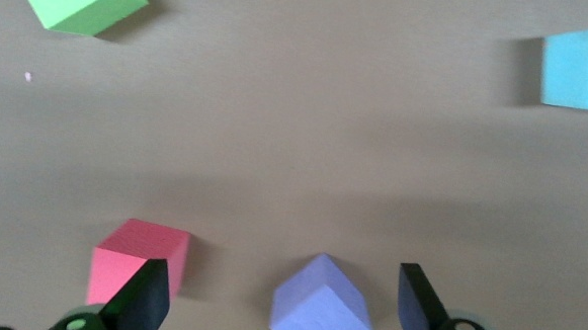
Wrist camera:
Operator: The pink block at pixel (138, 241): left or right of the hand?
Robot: Left
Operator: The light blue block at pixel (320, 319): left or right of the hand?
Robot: Right
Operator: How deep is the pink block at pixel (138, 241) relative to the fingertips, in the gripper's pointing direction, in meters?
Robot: 0.17 meters
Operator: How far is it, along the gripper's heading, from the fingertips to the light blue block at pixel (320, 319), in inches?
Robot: 6 inches
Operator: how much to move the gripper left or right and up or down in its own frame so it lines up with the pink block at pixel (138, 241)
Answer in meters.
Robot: Left: 0.14 meters; down: 0.05 meters
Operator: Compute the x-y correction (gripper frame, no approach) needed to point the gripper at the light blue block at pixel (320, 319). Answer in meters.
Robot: Right: 0.02 meters; down: 0.10 meters
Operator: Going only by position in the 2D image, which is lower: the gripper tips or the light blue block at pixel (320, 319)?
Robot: The light blue block at pixel (320, 319)
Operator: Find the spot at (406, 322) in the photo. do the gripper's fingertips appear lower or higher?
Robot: Higher
